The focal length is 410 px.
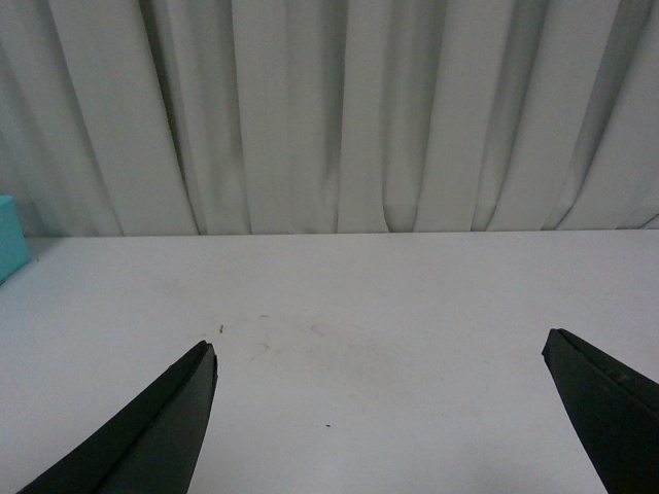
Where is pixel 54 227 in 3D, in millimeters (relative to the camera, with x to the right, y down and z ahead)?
(-417, -36, 613)

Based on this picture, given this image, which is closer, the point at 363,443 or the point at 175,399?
the point at 175,399

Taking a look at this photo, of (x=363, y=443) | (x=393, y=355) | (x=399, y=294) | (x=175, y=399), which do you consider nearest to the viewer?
(x=175, y=399)

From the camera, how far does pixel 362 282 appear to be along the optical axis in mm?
542

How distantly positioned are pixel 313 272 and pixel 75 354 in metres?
0.295

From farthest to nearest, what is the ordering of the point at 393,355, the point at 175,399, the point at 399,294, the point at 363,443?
the point at 399,294 → the point at 393,355 → the point at 363,443 → the point at 175,399

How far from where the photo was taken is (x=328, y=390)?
41.1 centimetres

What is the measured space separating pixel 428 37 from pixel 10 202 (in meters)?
0.570

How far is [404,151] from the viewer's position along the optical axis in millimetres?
546

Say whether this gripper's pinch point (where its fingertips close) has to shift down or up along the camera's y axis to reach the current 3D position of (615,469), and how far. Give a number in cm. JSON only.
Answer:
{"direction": "down", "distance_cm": 2.0}

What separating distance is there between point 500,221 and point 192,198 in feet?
1.487

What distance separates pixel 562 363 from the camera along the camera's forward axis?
0.094m

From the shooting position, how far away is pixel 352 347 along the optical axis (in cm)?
46.1

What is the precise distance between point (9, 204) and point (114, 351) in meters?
0.260

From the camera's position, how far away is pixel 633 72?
0.467m

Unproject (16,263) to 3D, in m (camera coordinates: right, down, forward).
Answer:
(-0.435, 0.017, 0.564)

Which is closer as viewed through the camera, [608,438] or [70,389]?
[608,438]

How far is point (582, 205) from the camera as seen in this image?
58.6 centimetres

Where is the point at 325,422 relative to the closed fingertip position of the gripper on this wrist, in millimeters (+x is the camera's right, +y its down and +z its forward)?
(-12, 136, 279)

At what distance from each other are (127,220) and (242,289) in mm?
216

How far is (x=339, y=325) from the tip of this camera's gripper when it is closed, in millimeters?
396

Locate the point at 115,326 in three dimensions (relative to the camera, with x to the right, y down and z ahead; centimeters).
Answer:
(-26.0, 9.1, 49.4)

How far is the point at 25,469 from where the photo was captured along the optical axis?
343 mm

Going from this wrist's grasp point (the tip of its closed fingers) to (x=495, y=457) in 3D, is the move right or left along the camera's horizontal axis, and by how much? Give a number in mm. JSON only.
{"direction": "right", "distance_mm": 133}

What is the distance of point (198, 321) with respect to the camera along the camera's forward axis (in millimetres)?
499

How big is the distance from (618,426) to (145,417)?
0.290ft

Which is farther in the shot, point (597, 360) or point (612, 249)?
point (612, 249)
